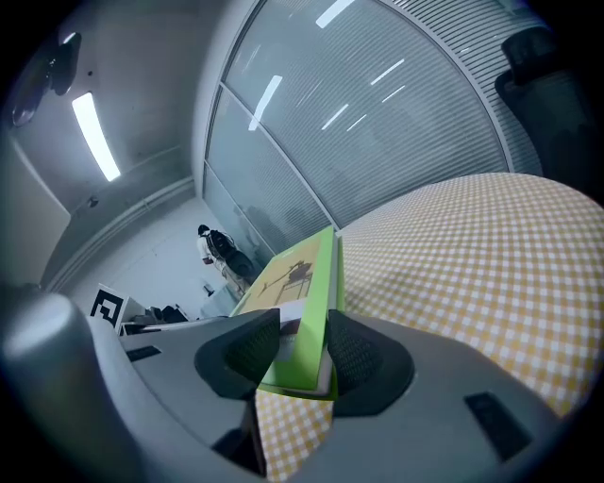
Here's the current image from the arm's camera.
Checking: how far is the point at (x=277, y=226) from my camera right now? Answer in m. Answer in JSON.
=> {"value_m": 1.49}
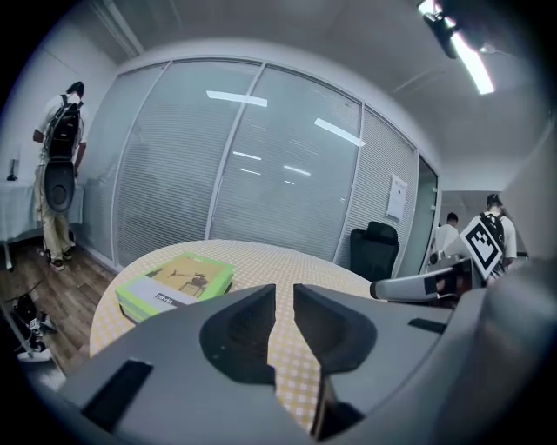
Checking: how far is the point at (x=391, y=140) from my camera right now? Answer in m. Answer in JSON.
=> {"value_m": 1.13}
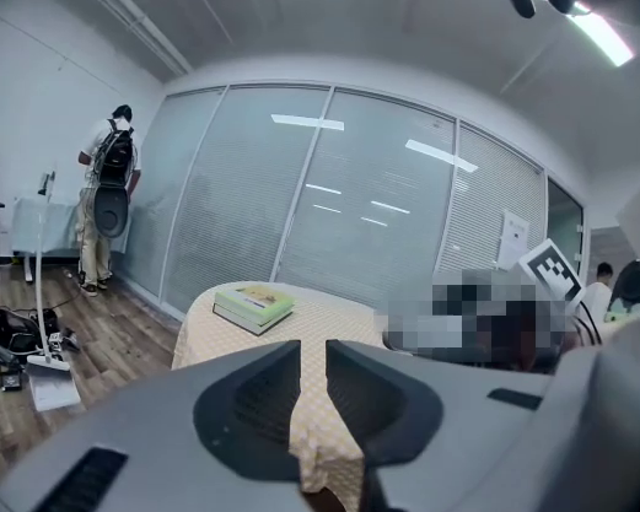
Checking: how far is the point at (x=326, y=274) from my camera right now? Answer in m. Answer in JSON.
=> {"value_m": 1.28}
